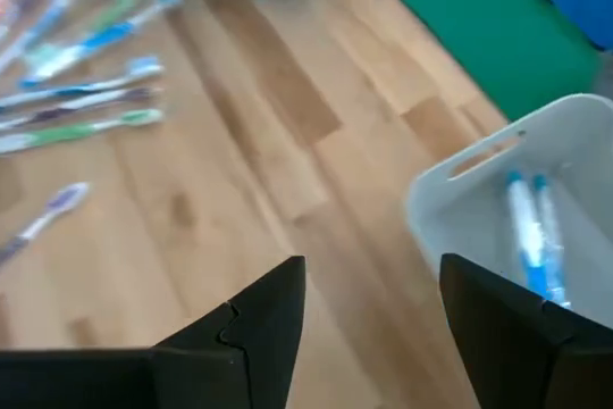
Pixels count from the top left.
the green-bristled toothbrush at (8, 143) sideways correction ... Left 0.320 m.
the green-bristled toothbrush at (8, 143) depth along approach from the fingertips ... 0.234 m.
